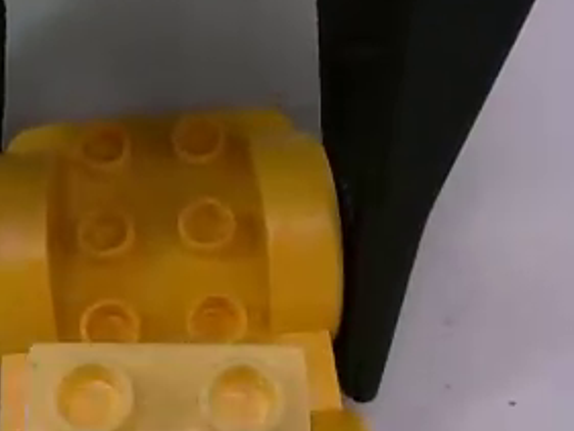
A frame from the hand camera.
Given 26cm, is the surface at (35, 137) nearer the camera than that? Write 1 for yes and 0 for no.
1
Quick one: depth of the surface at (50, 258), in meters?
About 0.107m.
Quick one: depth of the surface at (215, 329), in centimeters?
It's roughly 11.3cm from the lens.
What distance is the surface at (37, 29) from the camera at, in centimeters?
17.1cm, roughly.
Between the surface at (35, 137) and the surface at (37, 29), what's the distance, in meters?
Estimated: 0.060m.
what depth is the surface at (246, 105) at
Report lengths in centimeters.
16.8cm or so.
